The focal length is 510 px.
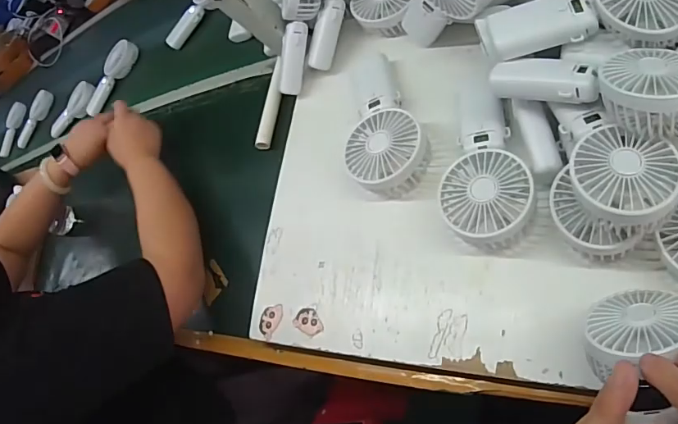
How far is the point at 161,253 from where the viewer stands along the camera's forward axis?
623 millimetres

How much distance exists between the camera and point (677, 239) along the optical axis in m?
0.328

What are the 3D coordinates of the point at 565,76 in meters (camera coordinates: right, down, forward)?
(0.178, -0.116, 0.368)

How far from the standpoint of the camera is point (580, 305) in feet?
1.269

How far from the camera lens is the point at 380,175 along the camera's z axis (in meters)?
0.496

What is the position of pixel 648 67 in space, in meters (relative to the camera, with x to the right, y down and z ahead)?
(0.225, -0.120, 0.317)

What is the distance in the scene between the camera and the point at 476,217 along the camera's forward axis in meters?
0.427

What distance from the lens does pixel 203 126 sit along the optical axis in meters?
0.788

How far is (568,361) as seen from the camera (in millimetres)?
376

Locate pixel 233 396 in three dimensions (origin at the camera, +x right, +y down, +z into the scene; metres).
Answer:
(-0.167, 0.285, 0.743)

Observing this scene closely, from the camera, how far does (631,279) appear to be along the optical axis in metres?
0.375

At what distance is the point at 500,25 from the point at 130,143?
556mm

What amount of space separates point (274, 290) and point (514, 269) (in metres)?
0.268

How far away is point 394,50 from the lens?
0.589 m
